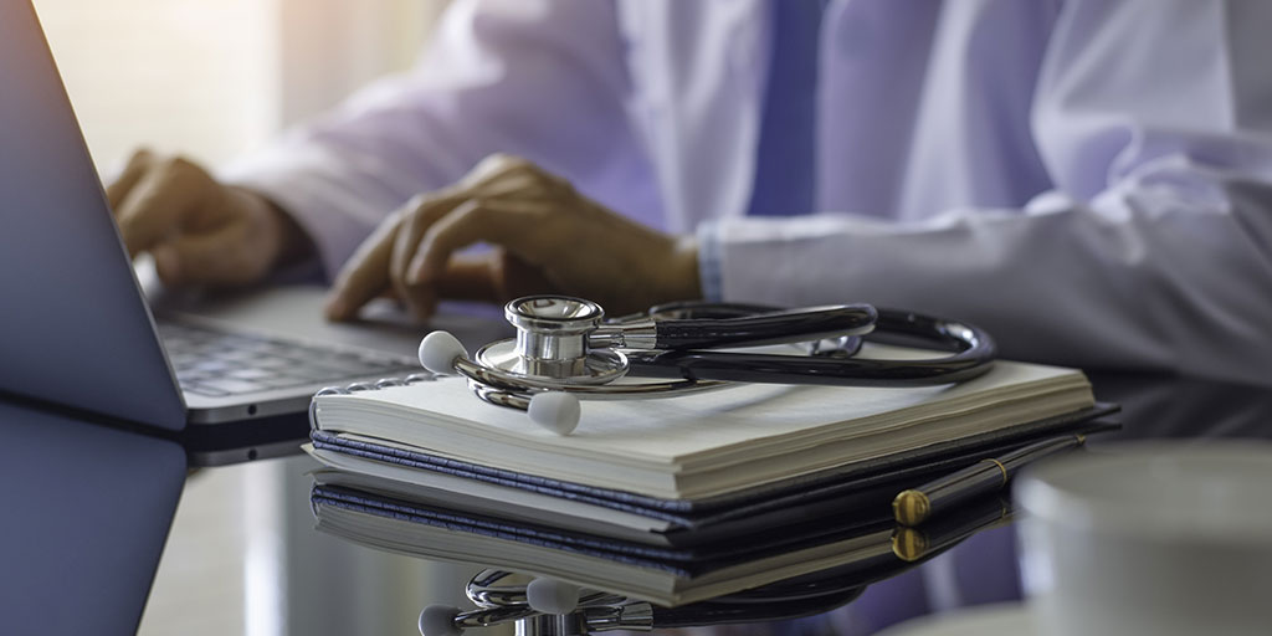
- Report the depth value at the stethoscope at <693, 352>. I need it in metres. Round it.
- That's 0.58 m.
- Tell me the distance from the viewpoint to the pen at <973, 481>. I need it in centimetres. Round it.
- Roughly 55 cm.
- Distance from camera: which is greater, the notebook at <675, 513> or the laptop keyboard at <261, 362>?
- Probably the laptop keyboard.
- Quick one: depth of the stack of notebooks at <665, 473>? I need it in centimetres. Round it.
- It's 50 cm away.
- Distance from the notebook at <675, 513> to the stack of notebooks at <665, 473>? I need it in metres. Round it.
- 0.01 m
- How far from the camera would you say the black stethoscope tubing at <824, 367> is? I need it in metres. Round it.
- About 0.57 m from the camera.
